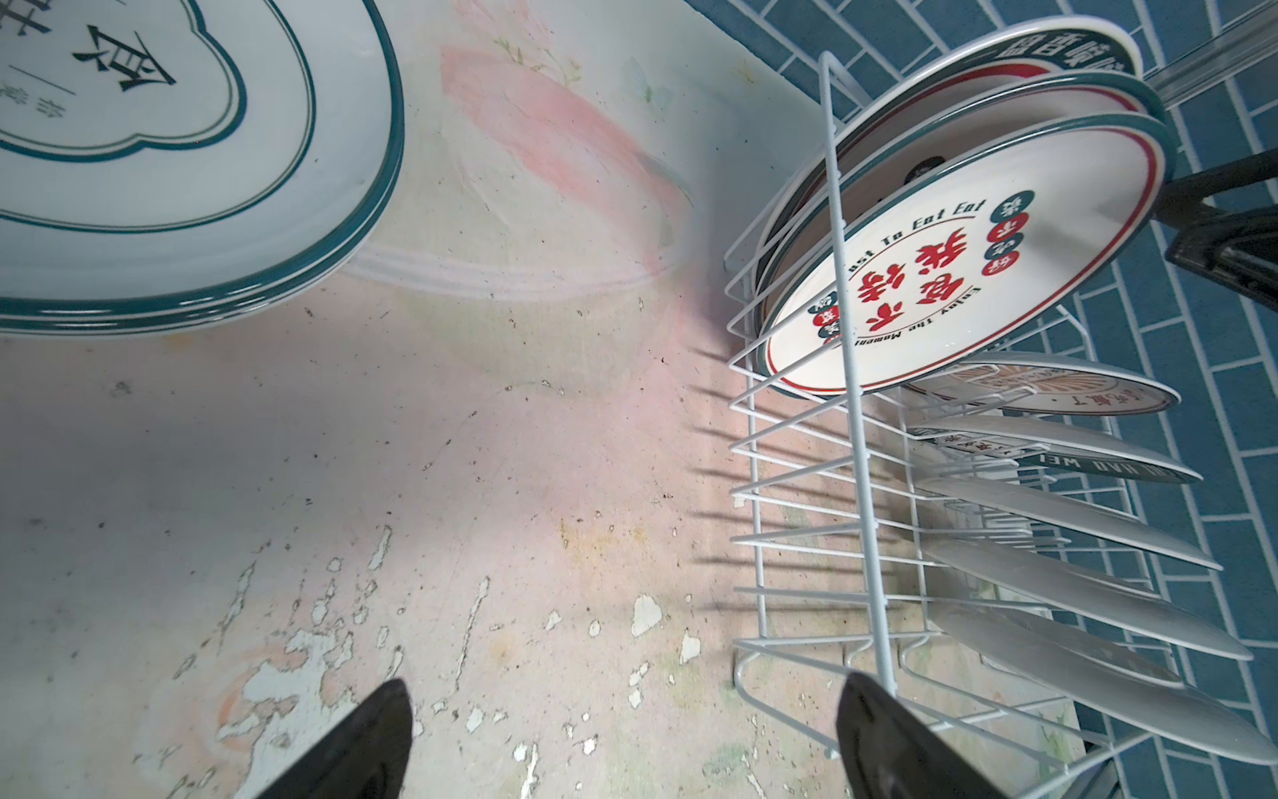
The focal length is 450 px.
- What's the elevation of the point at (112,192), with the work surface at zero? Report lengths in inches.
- roughly 0.8 inches
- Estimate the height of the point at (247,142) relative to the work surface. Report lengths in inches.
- roughly 0.8 inches
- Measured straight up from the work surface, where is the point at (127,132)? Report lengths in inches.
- roughly 0.8 inches
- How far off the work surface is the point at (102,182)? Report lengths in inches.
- roughly 0.8 inches
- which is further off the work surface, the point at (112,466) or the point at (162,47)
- the point at (162,47)
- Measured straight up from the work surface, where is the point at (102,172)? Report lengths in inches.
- roughly 0.8 inches
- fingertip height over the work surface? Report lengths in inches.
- roughly 4.9 inches
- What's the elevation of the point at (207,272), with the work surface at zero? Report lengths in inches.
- roughly 1.2 inches
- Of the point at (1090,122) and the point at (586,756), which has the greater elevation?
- the point at (1090,122)
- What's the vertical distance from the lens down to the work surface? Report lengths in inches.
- roughly 8.3 inches
